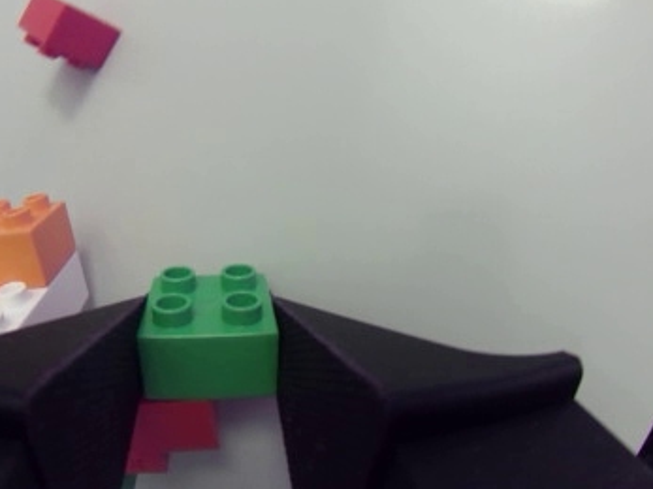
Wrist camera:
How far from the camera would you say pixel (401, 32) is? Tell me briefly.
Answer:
Measured from the camera, pixel (401, 32) is 11.4 centimetres away.
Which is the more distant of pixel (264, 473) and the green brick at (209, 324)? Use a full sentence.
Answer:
Of pixel (264, 473) and the green brick at (209, 324), the one with the larger depth is pixel (264, 473).
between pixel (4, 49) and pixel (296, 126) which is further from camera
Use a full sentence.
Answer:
Comparing pixel (4, 49) with pixel (296, 126), the object at greater depth is pixel (4, 49).
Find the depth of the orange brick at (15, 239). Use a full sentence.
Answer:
The camera sees the orange brick at (15, 239) at a depth of 9.9 centimetres.
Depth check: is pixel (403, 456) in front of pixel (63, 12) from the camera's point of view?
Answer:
Yes.
